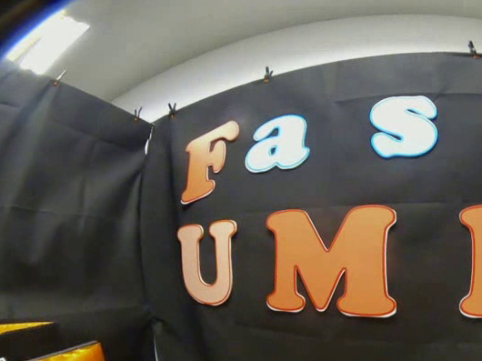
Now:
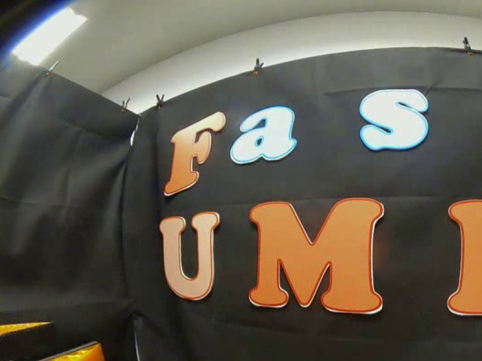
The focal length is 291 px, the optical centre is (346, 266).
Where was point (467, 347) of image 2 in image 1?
[479, 349]
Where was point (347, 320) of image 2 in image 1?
[362, 324]
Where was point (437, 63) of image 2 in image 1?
[445, 68]
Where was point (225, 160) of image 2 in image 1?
[241, 169]
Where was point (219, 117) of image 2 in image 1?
[232, 126]
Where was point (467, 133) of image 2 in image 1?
[476, 138]
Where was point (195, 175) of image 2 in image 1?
[211, 183]
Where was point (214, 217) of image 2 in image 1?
[231, 225]
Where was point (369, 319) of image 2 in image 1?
[384, 322]
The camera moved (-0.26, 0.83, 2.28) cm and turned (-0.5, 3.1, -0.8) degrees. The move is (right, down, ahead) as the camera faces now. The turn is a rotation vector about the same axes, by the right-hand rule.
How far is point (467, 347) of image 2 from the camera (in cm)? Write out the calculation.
Match in image 1: (479, 349)
Lens distortion: too large to triangulate
Estimated depth ≈ 62.5 cm
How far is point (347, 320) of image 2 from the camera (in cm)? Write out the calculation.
Match in image 1: (362, 324)
Lens distortion: too large to triangulate
Estimated depth ≈ 69.6 cm
